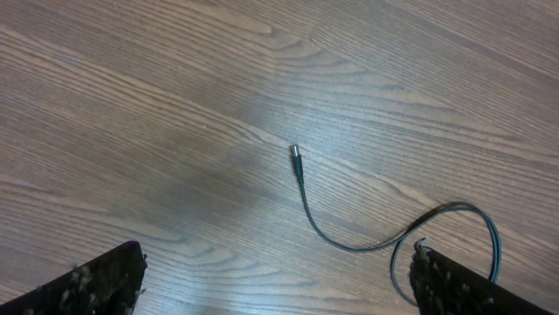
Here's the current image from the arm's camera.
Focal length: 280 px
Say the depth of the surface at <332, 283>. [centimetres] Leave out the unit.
37.9
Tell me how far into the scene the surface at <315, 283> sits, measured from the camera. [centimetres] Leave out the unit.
37.7
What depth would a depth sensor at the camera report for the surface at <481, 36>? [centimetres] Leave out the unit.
38.0
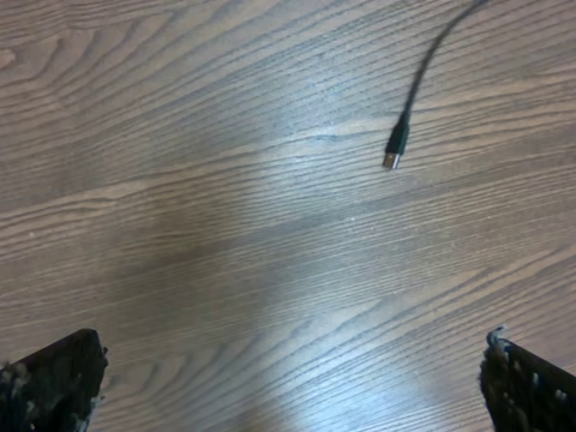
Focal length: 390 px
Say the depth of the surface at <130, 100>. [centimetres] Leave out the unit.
32.4
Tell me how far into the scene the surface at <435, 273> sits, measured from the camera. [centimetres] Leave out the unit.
36.0
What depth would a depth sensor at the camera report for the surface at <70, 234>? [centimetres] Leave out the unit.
33.4
